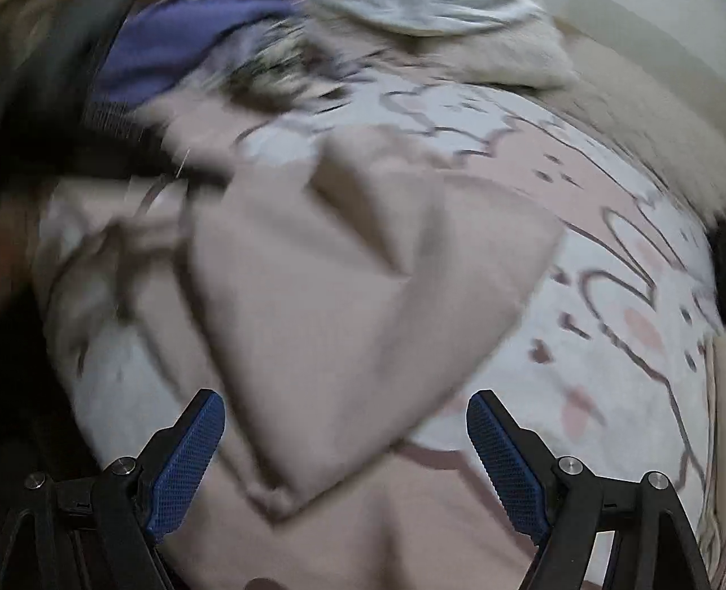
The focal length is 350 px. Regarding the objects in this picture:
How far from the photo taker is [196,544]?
0.412 ft

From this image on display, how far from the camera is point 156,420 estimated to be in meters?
0.16

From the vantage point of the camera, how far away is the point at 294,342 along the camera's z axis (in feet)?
0.66

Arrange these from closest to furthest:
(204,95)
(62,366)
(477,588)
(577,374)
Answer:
1. (477,588)
2. (62,366)
3. (577,374)
4. (204,95)

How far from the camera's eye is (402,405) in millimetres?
190

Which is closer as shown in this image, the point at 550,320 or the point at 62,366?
the point at 62,366

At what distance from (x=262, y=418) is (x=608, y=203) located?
53.5cm

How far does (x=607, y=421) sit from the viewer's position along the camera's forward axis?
20.1 centimetres

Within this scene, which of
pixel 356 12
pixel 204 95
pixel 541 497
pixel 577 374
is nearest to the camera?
pixel 541 497

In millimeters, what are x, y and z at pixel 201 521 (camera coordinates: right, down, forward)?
(-79, 113, 134)

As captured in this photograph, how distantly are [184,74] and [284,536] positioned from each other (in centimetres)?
55.7

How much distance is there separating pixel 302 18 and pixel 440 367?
0.59 metres

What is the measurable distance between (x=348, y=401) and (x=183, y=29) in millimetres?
543

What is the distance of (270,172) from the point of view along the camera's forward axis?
0.985ft

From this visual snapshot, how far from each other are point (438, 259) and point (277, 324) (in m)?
0.12

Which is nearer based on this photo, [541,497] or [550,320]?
[541,497]

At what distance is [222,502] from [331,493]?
0.183ft

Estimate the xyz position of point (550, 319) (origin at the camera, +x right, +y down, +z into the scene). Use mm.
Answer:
(153, 20, 254)

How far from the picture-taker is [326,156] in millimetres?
267

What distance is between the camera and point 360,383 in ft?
0.64

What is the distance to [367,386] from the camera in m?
0.19

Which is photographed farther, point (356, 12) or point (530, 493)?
point (356, 12)

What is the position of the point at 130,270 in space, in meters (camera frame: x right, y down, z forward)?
(-0.162, -0.018, 0.204)
